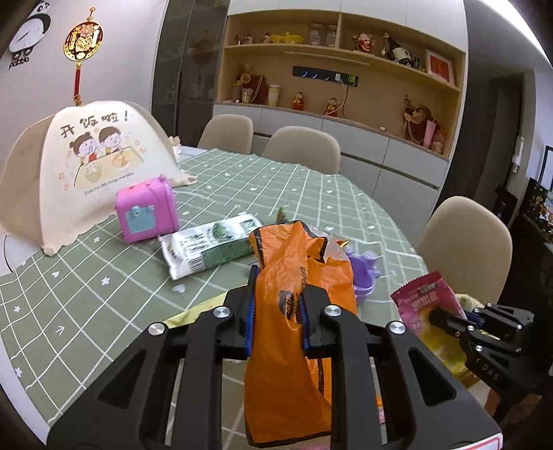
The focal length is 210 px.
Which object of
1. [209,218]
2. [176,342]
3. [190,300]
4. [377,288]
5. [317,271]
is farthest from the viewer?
[209,218]

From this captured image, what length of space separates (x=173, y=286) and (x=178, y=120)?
1810 millimetres

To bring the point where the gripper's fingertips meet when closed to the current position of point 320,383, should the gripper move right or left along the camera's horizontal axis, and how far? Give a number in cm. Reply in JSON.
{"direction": "right", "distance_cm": 2.1}

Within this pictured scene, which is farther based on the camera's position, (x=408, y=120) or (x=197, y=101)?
(x=197, y=101)

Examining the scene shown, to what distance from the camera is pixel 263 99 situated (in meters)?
1.47

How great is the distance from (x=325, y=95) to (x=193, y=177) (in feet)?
4.13

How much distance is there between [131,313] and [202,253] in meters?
0.12

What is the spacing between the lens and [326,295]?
0.287ft

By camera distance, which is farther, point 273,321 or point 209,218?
point 209,218

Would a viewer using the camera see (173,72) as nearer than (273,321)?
No

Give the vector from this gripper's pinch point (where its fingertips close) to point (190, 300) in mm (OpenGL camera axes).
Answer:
(-95, -55, -85)

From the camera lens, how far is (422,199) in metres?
1.08

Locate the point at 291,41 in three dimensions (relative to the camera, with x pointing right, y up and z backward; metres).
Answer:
(0.113, 1.228, -1.072)

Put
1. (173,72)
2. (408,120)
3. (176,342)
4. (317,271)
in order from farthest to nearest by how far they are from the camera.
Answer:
(173,72) → (408,120) → (317,271) → (176,342)

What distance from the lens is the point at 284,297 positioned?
0.08m

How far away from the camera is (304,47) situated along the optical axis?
1005 millimetres

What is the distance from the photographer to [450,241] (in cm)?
48.8

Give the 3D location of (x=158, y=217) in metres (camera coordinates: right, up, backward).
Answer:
(-0.165, 0.004, -0.270)

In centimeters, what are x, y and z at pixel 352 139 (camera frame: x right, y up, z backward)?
(46.2, 48.1, -113.5)

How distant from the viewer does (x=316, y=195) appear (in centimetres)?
52.6

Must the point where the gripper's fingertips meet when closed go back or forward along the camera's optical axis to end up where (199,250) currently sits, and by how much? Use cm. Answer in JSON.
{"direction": "forward", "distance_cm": 12.0}

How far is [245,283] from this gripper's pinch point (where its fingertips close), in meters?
0.14

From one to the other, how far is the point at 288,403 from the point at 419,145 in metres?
1.35

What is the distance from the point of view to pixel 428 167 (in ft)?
3.26

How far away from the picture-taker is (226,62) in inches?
49.19

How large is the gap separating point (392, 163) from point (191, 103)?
1.56 m

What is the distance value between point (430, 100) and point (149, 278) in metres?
1.72
